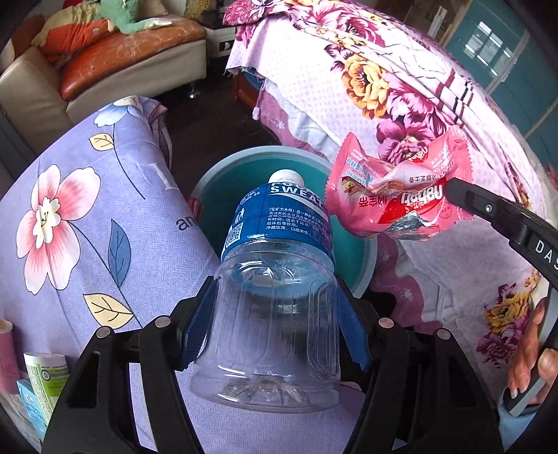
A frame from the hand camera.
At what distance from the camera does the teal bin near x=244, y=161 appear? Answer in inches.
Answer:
10.9in
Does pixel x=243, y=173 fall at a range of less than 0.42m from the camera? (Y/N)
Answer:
Y
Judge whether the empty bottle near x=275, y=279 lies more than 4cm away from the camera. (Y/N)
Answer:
Y
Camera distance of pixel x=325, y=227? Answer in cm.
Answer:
11.1cm
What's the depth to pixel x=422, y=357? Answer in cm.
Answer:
5.7cm
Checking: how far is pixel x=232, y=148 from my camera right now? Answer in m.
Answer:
0.840m
